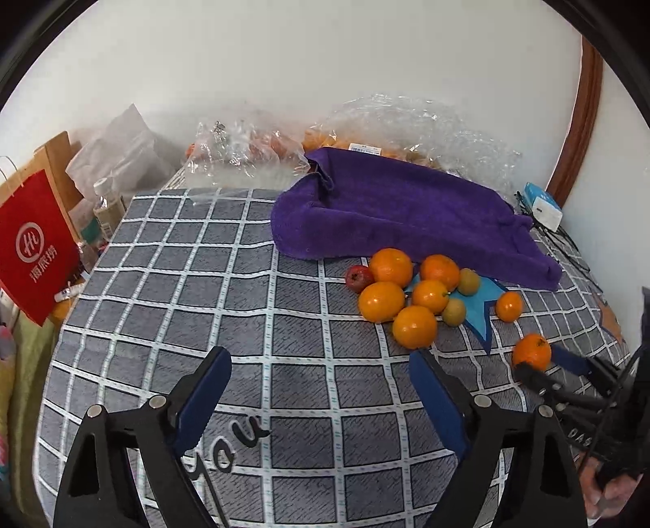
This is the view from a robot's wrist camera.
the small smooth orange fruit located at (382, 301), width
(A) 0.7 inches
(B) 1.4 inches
B
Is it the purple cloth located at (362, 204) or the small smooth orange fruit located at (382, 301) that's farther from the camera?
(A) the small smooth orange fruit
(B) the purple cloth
B
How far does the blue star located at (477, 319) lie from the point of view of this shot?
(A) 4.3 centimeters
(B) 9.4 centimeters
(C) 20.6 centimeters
C
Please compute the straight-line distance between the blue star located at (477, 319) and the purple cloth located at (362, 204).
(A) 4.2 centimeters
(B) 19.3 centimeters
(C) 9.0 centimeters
B
